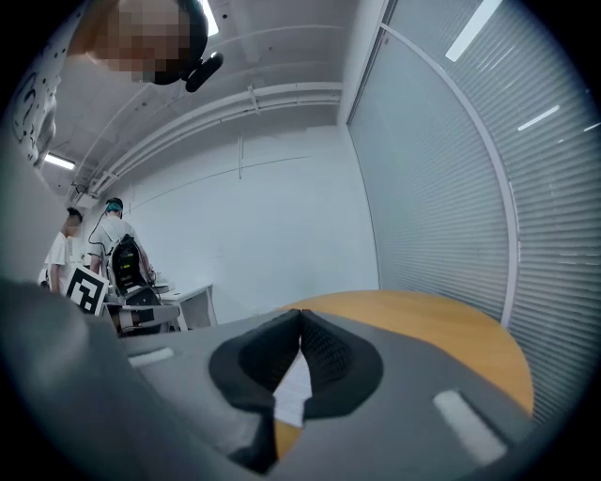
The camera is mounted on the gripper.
Work out how far pixel (x=307, y=227) is from pixel (x=384, y=126). Report lengths in m. No need to be exact. Number only.
Answer: 1.2
Looking at this photo, what's the depth of pixel (x=311, y=233) (m)? No need to be exact. Number only.
Answer: 1.6
How far do you reckon pixel (x=348, y=152) is from pixel (x=350, y=217) (m)? No need to be exact. Number only.
Answer: 0.8
